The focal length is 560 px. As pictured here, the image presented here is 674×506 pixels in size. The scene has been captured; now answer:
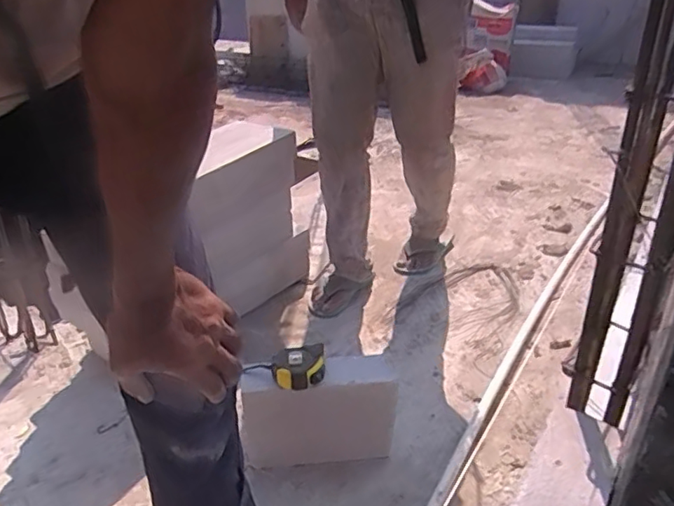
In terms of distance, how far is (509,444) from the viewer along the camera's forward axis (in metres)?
1.080

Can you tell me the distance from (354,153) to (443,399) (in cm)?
62.8

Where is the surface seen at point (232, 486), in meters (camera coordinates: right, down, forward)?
(-0.138, 0.309, 0.742)

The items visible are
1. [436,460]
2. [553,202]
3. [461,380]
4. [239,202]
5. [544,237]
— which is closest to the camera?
[436,460]

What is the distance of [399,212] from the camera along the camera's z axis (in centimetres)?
192.7

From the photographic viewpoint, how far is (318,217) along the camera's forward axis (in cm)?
185.5

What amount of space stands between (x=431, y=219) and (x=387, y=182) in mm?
544

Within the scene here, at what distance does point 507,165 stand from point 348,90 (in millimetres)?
1179

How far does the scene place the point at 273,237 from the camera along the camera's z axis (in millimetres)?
1451

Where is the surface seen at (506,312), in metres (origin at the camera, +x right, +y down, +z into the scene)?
(0.437, 0.152, 1.443)

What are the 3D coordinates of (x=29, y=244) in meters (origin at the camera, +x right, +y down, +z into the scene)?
(-0.727, -0.021, 1.328)

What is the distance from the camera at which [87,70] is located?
36.1 cm

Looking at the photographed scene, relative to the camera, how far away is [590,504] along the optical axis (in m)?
0.502

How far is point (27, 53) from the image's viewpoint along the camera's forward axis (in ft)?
1.508

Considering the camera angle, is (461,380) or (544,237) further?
(544,237)

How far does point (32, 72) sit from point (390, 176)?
5.914 feet

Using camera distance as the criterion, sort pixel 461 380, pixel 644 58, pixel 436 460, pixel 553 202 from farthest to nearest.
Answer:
pixel 553 202, pixel 461 380, pixel 436 460, pixel 644 58

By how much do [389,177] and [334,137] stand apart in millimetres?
828

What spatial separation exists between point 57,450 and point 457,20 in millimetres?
1198

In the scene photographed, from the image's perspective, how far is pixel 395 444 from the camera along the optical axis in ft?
3.611

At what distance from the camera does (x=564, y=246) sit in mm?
1736

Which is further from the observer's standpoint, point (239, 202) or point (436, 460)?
point (239, 202)

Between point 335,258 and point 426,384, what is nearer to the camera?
point 426,384
